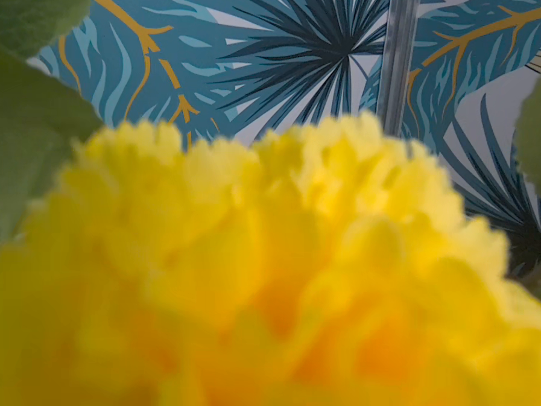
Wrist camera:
If I'm looking through this camera, how far away is the point at (247, 76)?
a) 82.2 centimetres
b) 55.4 centimetres
c) 122.0 centimetres
d) 181.1 centimetres
-> b
depth of the point at (460, 136)
a) 69.0 centimetres
b) 25.6 centimetres
c) 42.0 centimetres
-> a
Is the separation between the point at (425, 62) and the camera under 200 centimetres?
a) Yes
b) No
-> a
What's farther from the viewpoint: the point at (199, 57) or the point at (281, 47)?
a) the point at (199, 57)
b) the point at (281, 47)
-> b
Distance of the point at (199, 57) relative to the point at (446, 119)?
a) 19.8 centimetres
b) 43.5 centimetres
c) 29.3 centimetres
d) 13.4 centimetres
-> b
